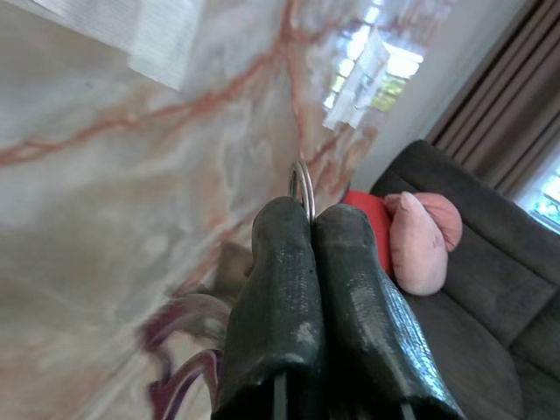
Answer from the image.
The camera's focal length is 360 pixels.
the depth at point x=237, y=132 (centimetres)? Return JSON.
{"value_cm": 27.4}
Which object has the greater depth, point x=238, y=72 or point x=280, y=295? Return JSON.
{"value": "point x=238, y=72"}
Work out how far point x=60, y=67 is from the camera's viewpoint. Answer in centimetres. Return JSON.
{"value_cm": 15.0}
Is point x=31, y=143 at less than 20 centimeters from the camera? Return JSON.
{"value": true}
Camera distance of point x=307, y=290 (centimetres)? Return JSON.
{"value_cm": 6.0}
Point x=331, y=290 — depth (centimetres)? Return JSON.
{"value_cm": 6.4}
